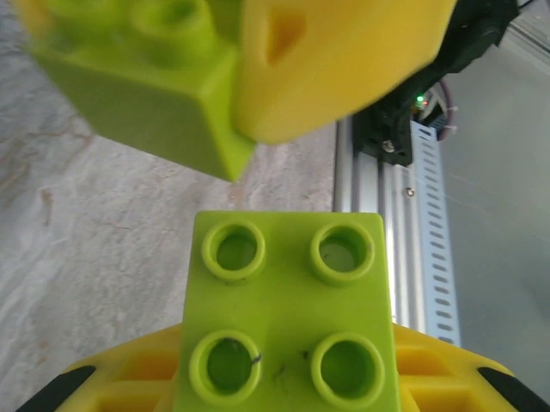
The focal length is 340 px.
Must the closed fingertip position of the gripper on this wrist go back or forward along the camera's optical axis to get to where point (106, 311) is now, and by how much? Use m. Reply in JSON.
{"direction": "forward", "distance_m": 0.098}

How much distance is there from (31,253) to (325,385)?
0.200 m

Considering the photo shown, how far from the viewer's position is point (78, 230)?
0.201 meters

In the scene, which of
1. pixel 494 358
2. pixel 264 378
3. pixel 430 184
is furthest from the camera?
pixel 430 184

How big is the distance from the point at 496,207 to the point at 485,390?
1.347ft

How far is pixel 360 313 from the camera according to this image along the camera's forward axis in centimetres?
5.2

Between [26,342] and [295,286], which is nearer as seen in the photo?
[295,286]

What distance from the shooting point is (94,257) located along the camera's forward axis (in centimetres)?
19.9

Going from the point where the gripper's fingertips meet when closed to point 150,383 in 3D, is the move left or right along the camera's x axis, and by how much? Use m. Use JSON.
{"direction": "left", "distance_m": 0.023}

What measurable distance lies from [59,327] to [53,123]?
0.422ft

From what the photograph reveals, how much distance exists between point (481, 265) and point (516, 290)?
0.170ft

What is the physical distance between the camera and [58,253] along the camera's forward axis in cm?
19.2

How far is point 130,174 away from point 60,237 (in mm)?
57

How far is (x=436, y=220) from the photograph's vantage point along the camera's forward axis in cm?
34.2

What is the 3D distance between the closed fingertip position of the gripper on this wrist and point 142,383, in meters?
0.044

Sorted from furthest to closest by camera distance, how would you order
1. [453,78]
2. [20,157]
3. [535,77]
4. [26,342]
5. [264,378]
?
[535,77] → [453,78] → [20,157] → [26,342] → [264,378]

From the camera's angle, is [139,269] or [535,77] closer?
[139,269]

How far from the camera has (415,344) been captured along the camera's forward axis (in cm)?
6.8

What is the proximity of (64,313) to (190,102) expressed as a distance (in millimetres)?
191

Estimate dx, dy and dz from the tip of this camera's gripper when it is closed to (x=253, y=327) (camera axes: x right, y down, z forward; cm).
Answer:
(-0.5, -1.7, -4.3)

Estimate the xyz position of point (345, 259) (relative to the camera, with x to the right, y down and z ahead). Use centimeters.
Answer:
(1.1, 0.9, 5.8)

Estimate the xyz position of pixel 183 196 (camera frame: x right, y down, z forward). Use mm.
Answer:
(-67, -7, 237)

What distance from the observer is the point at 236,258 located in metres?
0.058

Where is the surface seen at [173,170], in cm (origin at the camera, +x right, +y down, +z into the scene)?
(-7.6, -2.6, 24.0)

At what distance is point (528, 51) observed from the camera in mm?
639

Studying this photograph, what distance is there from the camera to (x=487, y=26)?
263 millimetres

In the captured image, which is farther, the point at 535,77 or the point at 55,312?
the point at 535,77
